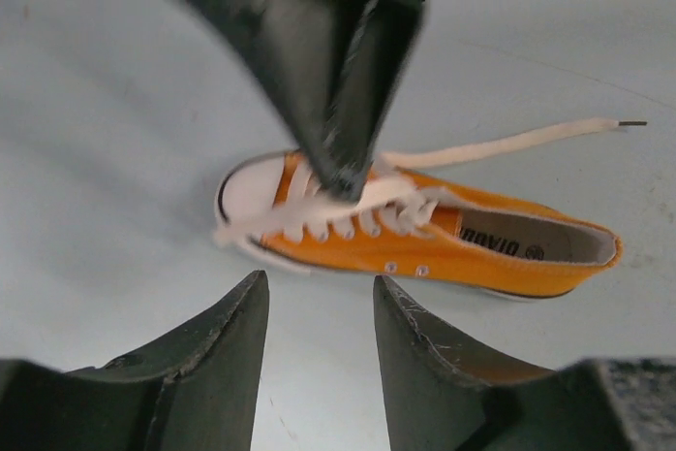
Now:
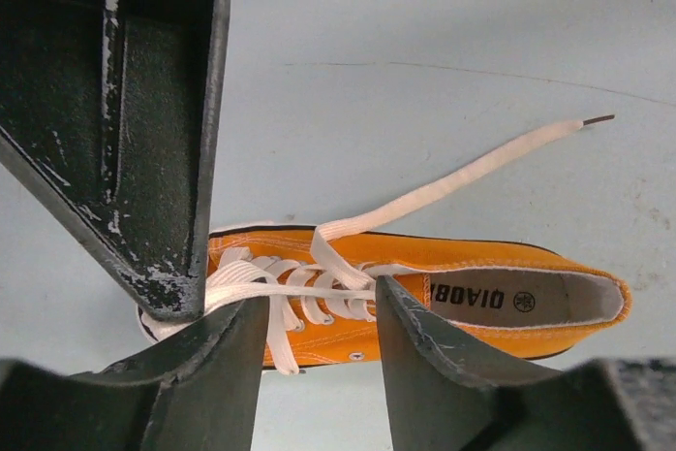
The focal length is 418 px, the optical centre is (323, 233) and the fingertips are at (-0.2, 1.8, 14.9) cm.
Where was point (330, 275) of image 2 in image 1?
[389, 193]
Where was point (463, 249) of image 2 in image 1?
[494, 197]
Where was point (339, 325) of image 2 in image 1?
[384, 236]
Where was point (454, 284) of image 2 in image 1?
[479, 230]
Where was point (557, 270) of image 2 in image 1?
[568, 222]
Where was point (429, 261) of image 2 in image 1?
[466, 195]
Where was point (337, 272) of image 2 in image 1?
[395, 190]
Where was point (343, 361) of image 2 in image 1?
[378, 270]
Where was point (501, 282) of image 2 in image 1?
[518, 234]
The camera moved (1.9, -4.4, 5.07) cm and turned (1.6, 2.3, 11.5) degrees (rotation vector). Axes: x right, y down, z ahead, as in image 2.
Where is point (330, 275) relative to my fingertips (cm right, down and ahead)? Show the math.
In image 1: (389, 193)
Lens distortion: small
With the camera's turn undone = (389, 193) rotated by (-1.6, -2.3, -11.5) degrees = (364, 194)
Shift in y = 194 - 275 = -81 px
Pixels from centre = 194 - 233 = -39 px
Depth = (focal length * move down - pixels from centre * move ahead) / shift = (418 * (-4.4) - (-39) * 5.07) / (-81) = (-1839.2 - (-197.73)) / (-81) = -1641.47 / (-81) = 20.3 cm
Right of the camera = (x - centre x) * depth / focal length = (330 - 323) * 20.3 / 418 = 0.3 cm
Down from the camera = (y - centre y) * depth / focal length = (275 - 233) * 20.3 / 418 = 2.0 cm
From the fingertips = (right, down, depth) - fingertips = (0.3, 2.0, 20.3) - (-0.2, 1.8, 14.9) = (0.5, 0.2, 5.4) cm
Between the fingers? no
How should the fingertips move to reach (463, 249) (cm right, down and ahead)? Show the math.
In image 1: (494, 197)
Lens distortion: small
With the camera's turn undone = (494, 197) rotated by (-1.6, -2.3, -11.5) degrees = (465, 178)
Shift in y = 178 - 249 = -71 px
Pixels from centre = 178 - 233 = -55 px
Depth = (focal length * move down - pixels from centre * move ahead) / shift = (418 * (-4.4) - (-55) * 5.07) / (-71) = (-1839.2 - (-278.85)) / (-71) = -1560.35 / (-71) = 22.0 cm
Right of the camera = (x - centre x) * depth / focal length = (463 - 323) * 22.0 / 418 = 7.4 cm
Down from the camera = (y - centre y) * depth / focal length = (249 - 233) * 22.0 / 418 = 0.8 cm
From the fingertips = (right, down, depth) - fingertips = (7.4, 0.8, 22.0) - (-0.2, 1.8, 14.9) = (7.6, -1.0, 7.1) cm
Between the fingers? no
